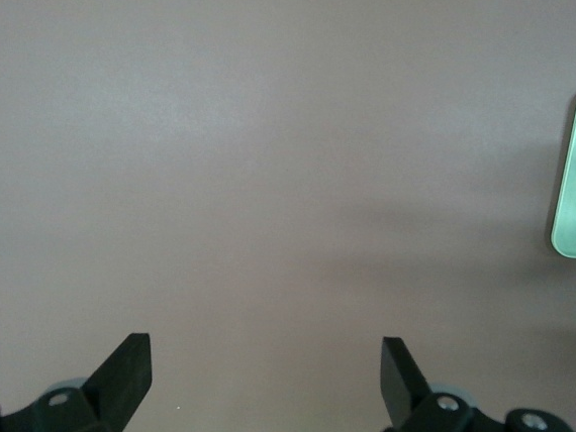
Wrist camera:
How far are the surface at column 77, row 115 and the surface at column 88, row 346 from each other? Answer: around 376mm
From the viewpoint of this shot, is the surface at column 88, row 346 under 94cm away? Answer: yes
